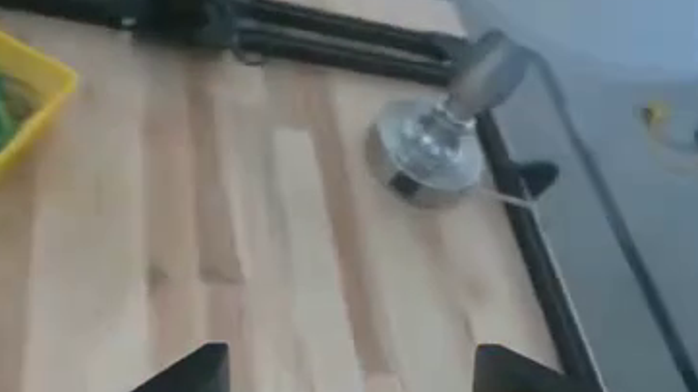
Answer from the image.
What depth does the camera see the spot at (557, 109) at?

The camera depth at the spot at (557, 109) is 2.63 meters.

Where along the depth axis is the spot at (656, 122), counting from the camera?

From the lens, the spot at (656, 122) is about 2.89 meters away.

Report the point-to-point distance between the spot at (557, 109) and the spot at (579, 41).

The spot at (579, 41) lies at a distance from the spot at (557, 109) of about 2.30 meters.

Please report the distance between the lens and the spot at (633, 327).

The distance from the camera to the spot at (633, 327) is 2.07 meters.

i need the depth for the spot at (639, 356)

The depth of the spot at (639, 356) is 2.00 meters.

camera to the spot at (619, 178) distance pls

Measured from the camera, the spot at (619, 178) is 2.53 meters away.

